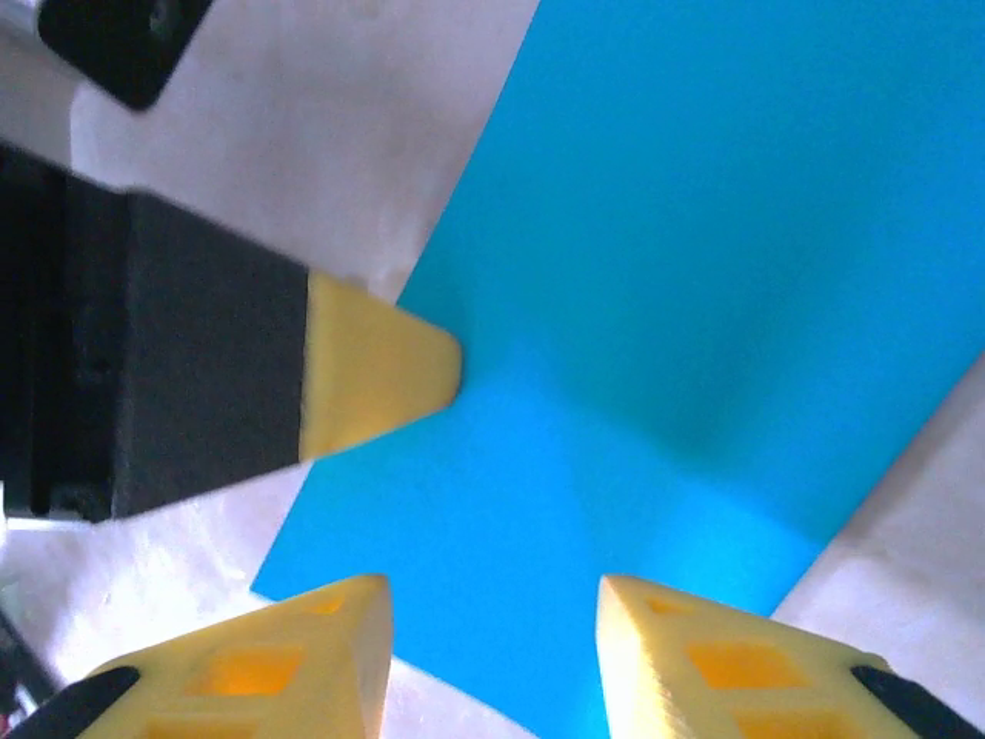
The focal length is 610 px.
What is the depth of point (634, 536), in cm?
12.6
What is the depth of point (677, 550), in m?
0.121
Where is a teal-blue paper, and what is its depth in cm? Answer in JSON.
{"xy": [702, 265], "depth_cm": 11.2}
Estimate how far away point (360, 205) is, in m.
0.160
